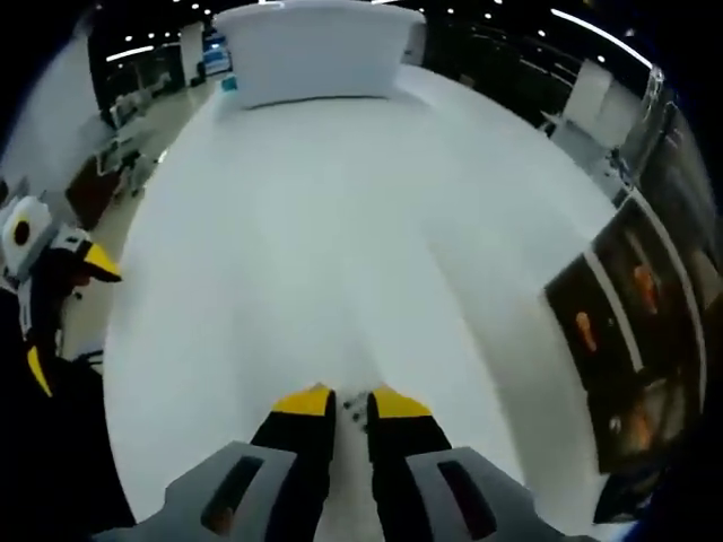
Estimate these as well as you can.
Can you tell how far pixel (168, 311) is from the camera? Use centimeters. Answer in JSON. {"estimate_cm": 14.8}
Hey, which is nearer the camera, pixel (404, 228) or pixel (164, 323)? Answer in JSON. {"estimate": "pixel (164, 323)"}
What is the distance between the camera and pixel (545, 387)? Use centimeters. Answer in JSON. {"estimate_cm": 13.5}
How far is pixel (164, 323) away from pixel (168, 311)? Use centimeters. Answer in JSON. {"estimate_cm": 1.1}
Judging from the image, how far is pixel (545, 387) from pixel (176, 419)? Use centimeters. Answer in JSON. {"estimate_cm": 28.0}
